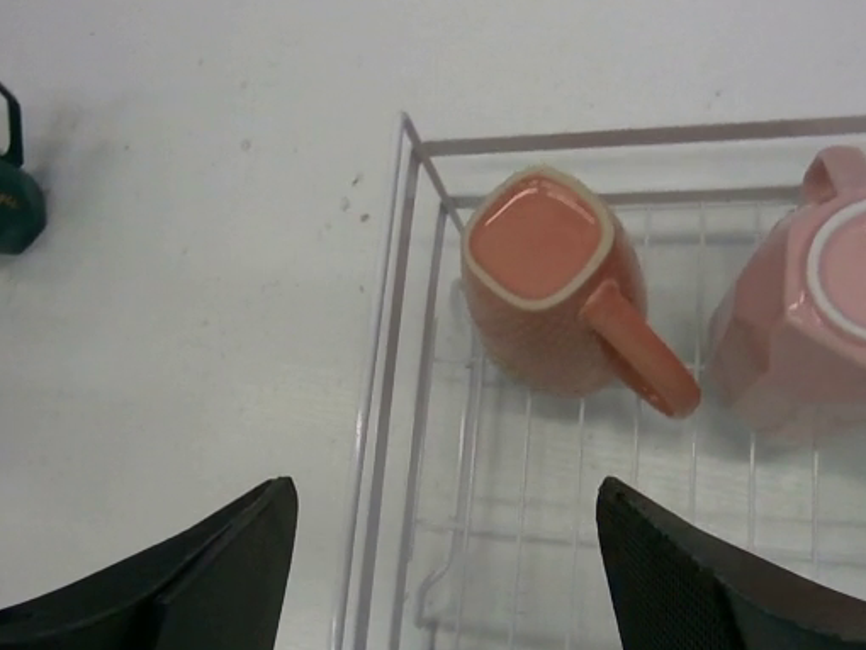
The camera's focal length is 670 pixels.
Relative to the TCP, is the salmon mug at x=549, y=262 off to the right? Yep.
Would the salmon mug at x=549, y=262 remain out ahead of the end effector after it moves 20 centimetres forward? Nope.
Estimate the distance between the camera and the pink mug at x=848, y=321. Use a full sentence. The pink mug at x=848, y=321 is at a depth of 19.7 centimetres.
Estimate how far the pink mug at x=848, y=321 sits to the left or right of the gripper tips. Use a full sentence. Relative to the jaws, the side-to-side position of the pink mug at x=848, y=321 is 12.0 centimetres right.
